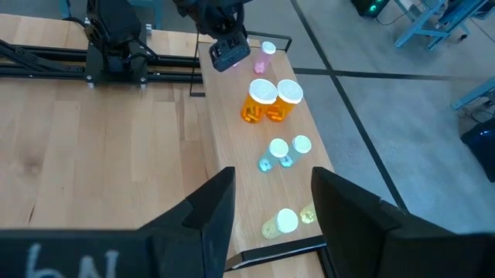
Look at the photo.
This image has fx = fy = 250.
Q: What's the actual width across the yellowish bottle at (281, 225)?
A: 0.9 in
Q: When you look at this photo, can you tell me which of the two, the yellowish bottle at (281, 225) or the white cap at (264, 93), is positioned farther away from the camera that took it?
1) the yellowish bottle
2) the white cap
A: 2
Q: Quick check: width of the white cap at (264, 93)?
1) 4.7 in
2) 1.8 in
3) 7.5 in
4) 2.9 in
A: 2
Q: Estimate the camera's range to the orange bottle at (289, 89).
1) 9.6 in
2) 16.3 in
A: 2
Q: What's the depth to the pink bottle at (265, 54)?
1) 4.7 in
2) 18.3 in
3) 9.3 in
4) 2.4 in
A: 2
